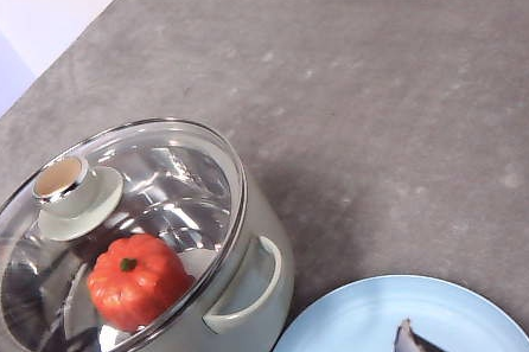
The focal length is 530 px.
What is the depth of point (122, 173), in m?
0.493
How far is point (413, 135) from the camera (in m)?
0.539
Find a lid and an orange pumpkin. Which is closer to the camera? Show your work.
Lid: pixel (164, 179), depth ~ 49.9 cm
Orange pumpkin: pixel (138, 277), depth ~ 40.9 cm
Compare the depths: 40.9 < 49.9
Closer to the camera: orange pumpkin
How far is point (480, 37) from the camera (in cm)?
58.5
